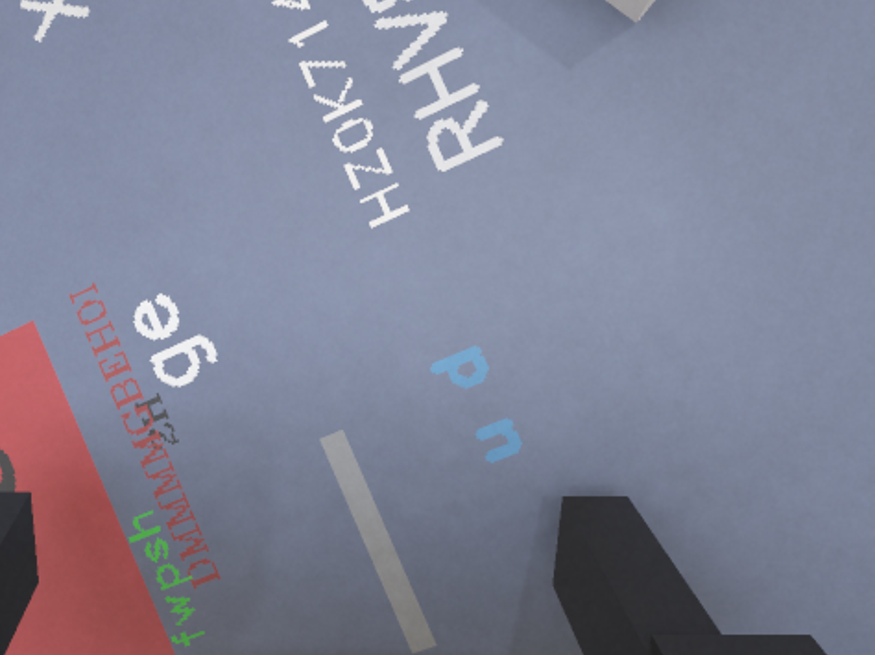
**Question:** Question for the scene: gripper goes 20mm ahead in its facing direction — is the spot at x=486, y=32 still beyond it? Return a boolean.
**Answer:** True

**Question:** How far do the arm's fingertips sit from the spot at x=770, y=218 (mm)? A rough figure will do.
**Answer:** The gap from the gripper tips to the spot at x=770, y=218 is around 101mm.

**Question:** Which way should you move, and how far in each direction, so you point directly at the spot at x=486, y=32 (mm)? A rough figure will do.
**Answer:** Relative to where the gripper currently aims, the spot at x=486, y=32 lies 35mm right and 86mm up.

